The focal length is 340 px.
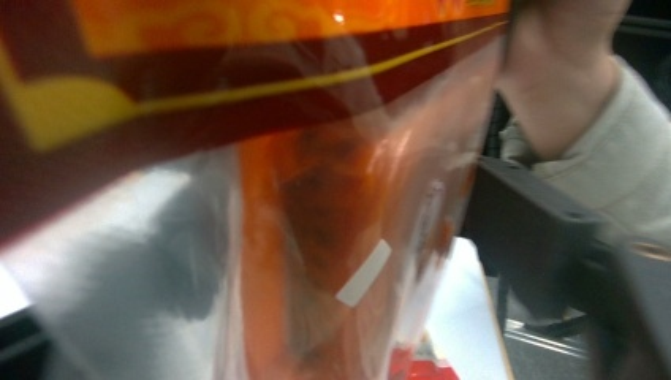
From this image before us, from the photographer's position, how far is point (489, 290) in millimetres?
394

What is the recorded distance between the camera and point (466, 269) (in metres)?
0.425

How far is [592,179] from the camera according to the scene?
0.230 metres

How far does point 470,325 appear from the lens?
0.338 m

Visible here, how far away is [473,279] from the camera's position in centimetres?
40.9
